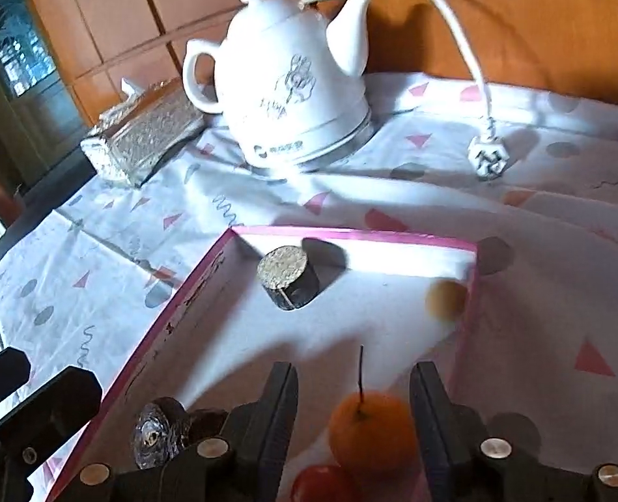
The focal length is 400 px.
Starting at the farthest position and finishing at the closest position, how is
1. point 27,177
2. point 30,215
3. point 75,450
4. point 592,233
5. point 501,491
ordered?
point 27,177
point 30,215
point 592,233
point 75,450
point 501,491

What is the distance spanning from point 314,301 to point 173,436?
0.12m

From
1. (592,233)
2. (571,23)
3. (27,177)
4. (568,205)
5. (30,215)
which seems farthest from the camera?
(27,177)

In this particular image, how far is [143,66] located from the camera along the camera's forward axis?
0.79 m

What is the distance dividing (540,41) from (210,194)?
0.37m

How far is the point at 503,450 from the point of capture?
0.07 metres

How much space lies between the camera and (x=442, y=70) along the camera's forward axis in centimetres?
40.2

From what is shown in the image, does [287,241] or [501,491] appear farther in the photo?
[287,241]

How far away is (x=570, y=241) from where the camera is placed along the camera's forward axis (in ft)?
0.71

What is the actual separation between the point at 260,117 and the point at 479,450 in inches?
13.70

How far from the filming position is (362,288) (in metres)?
0.25

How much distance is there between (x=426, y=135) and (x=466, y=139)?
0.137 feet

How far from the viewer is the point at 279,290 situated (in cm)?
24.5

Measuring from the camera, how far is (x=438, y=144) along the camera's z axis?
357mm

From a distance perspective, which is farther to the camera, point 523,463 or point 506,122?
point 506,122

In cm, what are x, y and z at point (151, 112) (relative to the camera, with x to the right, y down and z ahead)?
(-23.1, -19.9, 52.5)

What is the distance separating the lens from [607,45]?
26.1cm

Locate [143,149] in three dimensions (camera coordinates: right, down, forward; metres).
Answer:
(-0.240, -0.146, 0.532)

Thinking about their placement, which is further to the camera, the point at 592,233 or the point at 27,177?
the point at 27,177

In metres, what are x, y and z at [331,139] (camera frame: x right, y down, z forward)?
(0.020, -0.110, 0.382)

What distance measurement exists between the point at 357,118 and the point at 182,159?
26.8cm

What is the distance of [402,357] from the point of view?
0.21 metres

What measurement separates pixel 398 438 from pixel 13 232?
0.84 m
